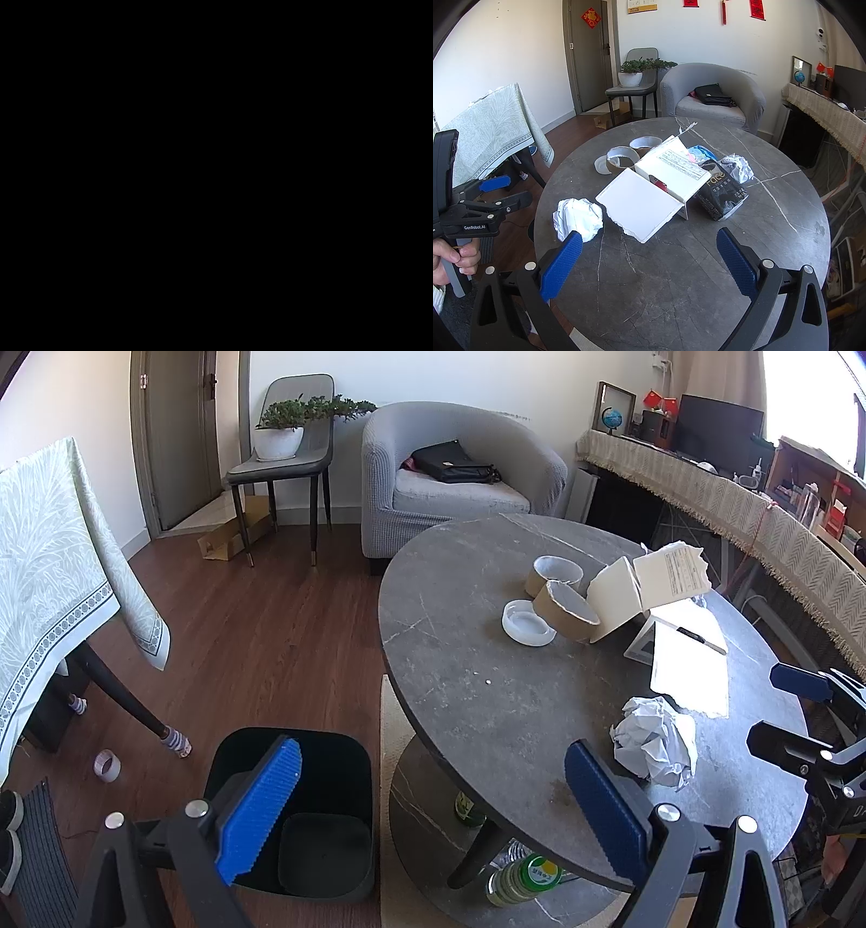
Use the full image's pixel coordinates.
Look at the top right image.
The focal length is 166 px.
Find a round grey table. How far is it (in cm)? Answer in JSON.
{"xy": [676, 283], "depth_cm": 12.9}
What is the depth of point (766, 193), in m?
0.203
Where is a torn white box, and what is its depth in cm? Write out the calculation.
Pixel: (647, 202)
Edge pixels: (617, 224), (655, 185)
Size in pixels = sqrt((655 - 617)^2 + (224 - 185)^2) = 54 px
Physical size ≈ 5.2 cm
Depth = focal length * physical size / size in pixels = 166 * 5.2 / 54 = 16.0 cm
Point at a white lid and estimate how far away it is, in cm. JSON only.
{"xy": [599, 165], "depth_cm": 26.1}
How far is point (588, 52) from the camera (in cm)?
184.6
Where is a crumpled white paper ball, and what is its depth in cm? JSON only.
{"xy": [578, 217], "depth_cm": 14.5}
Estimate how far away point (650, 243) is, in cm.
16.2
